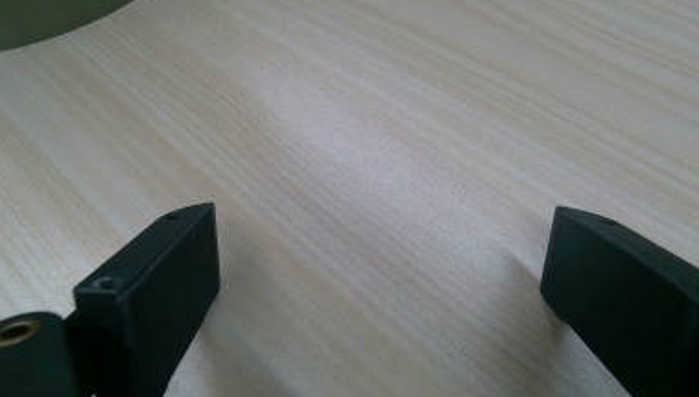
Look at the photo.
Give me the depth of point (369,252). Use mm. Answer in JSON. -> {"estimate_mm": 110}
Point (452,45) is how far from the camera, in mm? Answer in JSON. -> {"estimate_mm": 147}
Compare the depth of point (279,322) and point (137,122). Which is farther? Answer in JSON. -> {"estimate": "point (137,122)"}
